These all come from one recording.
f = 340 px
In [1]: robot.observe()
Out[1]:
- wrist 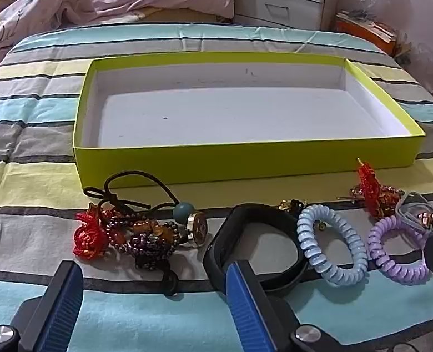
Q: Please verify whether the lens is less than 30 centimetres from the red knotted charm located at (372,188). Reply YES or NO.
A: YES
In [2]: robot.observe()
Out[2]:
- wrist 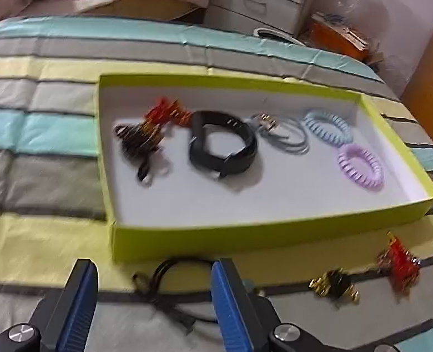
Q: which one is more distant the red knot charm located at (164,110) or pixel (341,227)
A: The red knot charm located at (164,110)
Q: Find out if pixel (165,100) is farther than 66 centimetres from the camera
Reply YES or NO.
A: NO
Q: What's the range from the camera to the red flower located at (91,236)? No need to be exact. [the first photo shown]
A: 18 centimetres
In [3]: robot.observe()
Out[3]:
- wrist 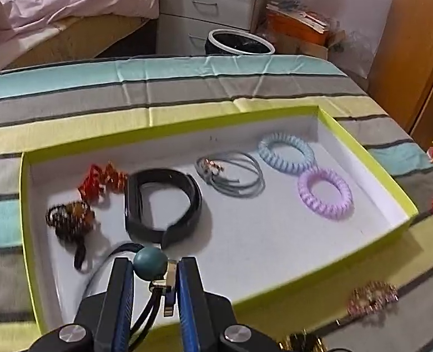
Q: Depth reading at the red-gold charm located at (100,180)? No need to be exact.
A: 24 centimetres
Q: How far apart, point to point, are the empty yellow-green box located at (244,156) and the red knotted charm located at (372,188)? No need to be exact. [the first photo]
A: 9 centimetres
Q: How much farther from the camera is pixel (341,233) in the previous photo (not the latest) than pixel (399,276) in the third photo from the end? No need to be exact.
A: 5 centimetres
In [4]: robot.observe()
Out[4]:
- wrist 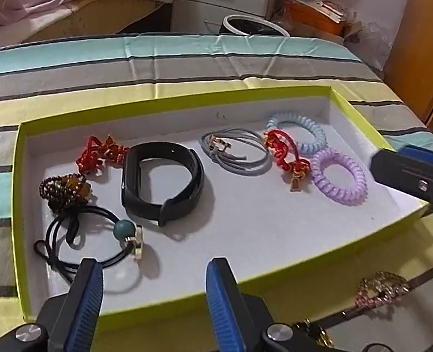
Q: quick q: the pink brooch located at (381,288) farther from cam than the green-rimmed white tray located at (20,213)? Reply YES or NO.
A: YES
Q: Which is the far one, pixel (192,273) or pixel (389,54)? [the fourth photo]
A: Pixel (389,54)
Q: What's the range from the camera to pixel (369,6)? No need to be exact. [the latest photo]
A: 141 centimetres
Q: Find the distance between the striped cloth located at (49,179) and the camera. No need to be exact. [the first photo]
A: 22 centimetres
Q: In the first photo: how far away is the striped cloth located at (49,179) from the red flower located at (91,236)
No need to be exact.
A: 7 centimetres
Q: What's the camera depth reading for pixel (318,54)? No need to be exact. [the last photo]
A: 44 centimetres
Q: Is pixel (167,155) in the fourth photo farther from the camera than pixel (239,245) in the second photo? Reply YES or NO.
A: YES
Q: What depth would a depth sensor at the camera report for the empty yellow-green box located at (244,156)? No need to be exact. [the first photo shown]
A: 22 centimetres
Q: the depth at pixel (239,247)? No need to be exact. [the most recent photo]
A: 21 centimetres
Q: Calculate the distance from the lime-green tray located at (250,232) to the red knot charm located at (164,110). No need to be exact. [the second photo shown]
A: 13 centimetres
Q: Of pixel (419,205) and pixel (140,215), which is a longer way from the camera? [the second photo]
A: Pixel (419,205)
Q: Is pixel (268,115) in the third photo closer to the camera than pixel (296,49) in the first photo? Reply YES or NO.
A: YES
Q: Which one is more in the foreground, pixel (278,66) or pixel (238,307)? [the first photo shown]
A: Pixel (238,307)
